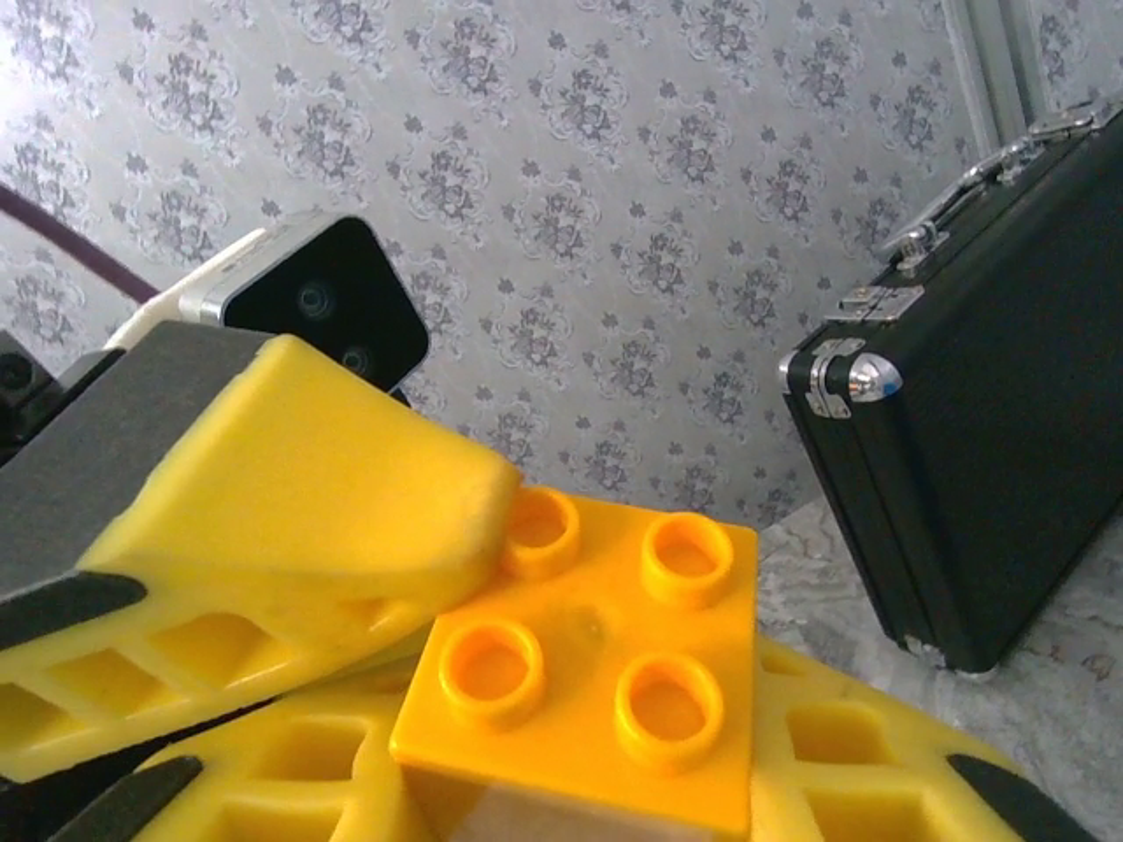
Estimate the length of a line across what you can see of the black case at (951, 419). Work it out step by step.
True size ≈ 26.8 cm
Endpoints: (951, 186), (951, 667)
Size in the image = 667 − 186 = 481 px
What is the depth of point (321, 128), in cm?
46.7
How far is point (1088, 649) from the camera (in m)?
0.361
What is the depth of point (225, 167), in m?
0.464
